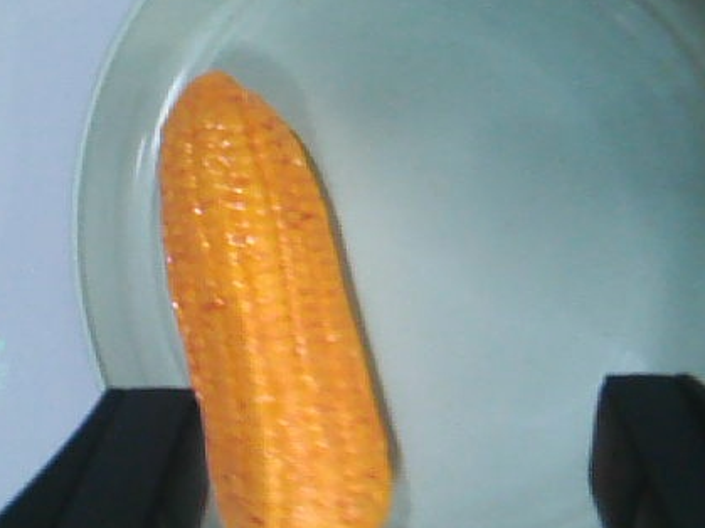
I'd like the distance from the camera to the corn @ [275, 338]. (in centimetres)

20.1

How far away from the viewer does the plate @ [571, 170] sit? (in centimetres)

19.5

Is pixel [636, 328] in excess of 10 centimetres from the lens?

Yes

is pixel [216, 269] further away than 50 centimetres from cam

No

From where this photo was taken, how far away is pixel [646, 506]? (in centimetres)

9.4

